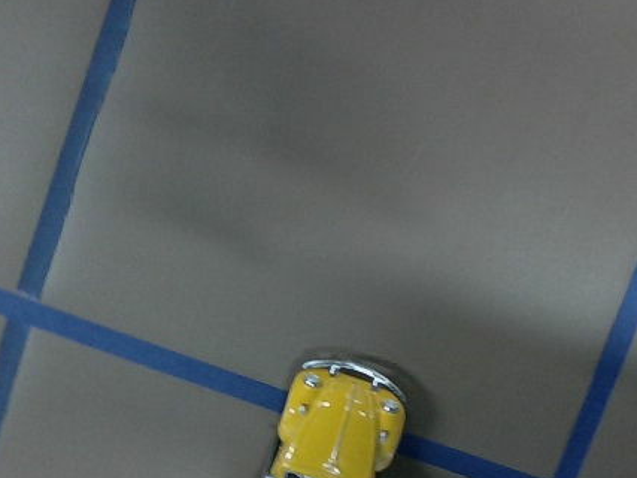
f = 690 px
- depth at the surface at (609, 132): 282 millimeters.
- the surface at (336, 209) camera distance: 288 millimeters.
- the surface at (527, 420) distance to camera: 289 millimeters.
- the surface at (555, 477) distance from lens: 289 millimeters.
